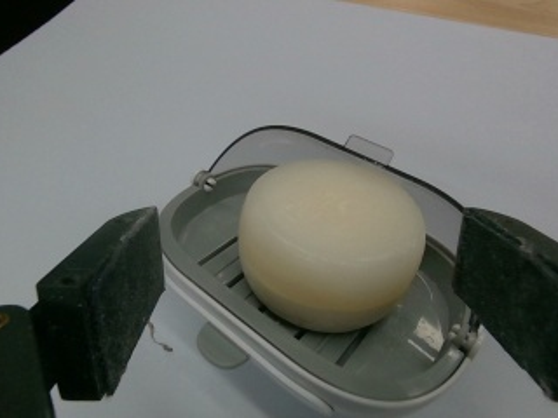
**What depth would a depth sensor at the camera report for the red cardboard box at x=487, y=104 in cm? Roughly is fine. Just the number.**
Can't see any red cardboard box

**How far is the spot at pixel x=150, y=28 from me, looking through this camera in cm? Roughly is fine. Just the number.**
35

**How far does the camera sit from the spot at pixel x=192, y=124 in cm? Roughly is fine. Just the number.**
27

